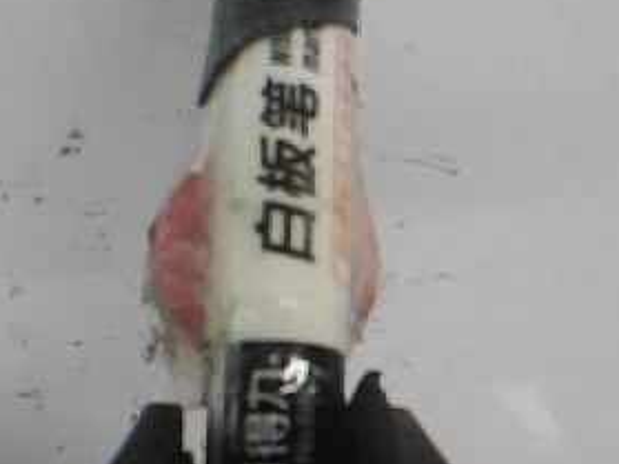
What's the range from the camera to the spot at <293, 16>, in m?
~0.130 m
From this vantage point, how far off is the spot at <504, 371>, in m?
~0.248 m
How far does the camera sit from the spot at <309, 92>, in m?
~0.128 m
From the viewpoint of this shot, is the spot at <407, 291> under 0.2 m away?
nope
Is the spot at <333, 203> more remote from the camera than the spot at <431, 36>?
nope
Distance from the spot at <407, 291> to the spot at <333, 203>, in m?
~0.118 m
